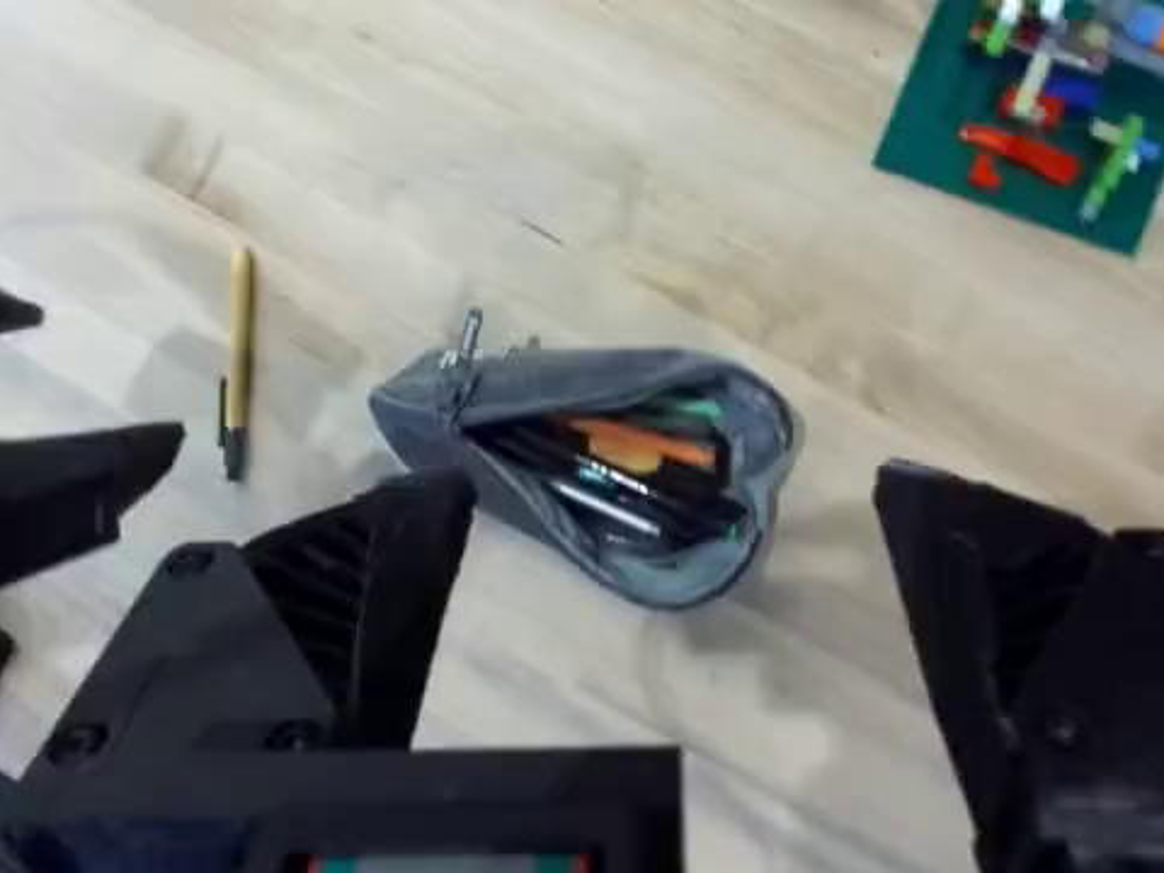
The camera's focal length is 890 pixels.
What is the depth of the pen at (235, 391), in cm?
55.3
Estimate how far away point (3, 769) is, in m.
0.538
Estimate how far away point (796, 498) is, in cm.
51.5
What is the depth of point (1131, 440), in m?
0.502
